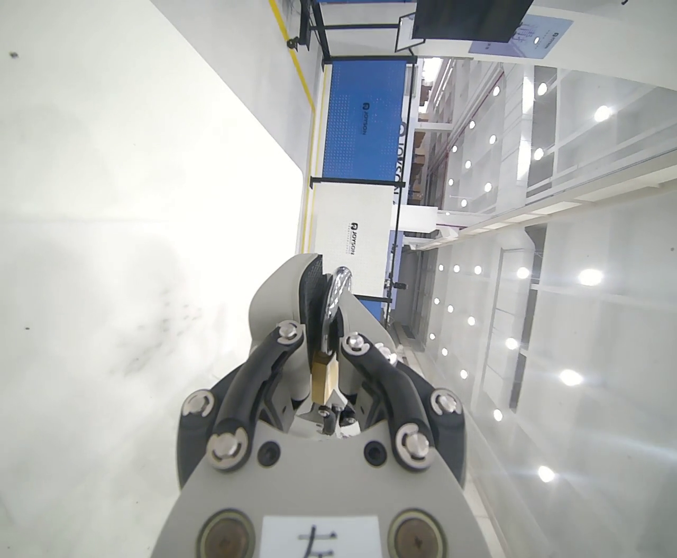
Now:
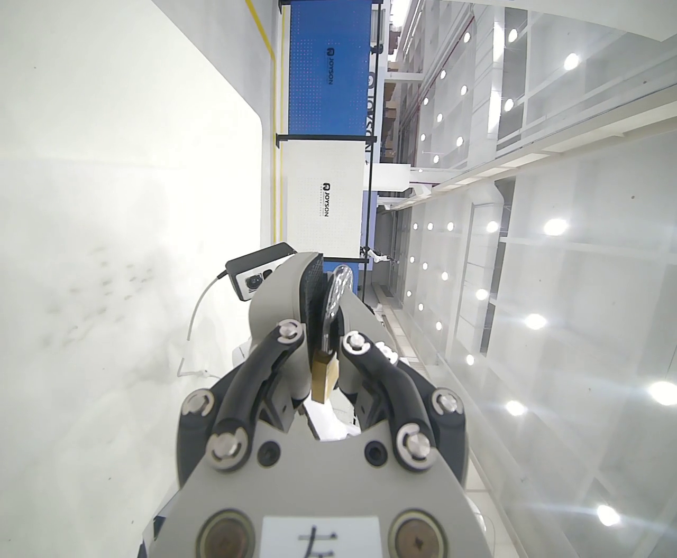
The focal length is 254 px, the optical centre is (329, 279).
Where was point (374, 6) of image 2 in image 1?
[409, 65]
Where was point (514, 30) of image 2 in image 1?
[543, 84]
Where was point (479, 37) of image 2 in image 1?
[509, 91]
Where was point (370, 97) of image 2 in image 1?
[401, 144]
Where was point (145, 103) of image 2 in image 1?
[214, 170]
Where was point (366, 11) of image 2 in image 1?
[401, 69]
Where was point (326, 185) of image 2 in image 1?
[353, 224]
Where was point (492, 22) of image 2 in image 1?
[522, 77]
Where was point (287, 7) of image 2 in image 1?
[329, 66]
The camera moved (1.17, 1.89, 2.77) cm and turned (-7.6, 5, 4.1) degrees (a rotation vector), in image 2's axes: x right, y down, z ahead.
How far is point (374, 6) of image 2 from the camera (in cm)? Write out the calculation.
In image 1: (409, 65)
Lens distortion: too large to triangulate
Estimated depth ≈ 255.1 cm
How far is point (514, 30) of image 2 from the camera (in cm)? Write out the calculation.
In image 1: (543, 84)
Lens distortion: too large to triangulate
Estimated depth ≈ 343.1 cm
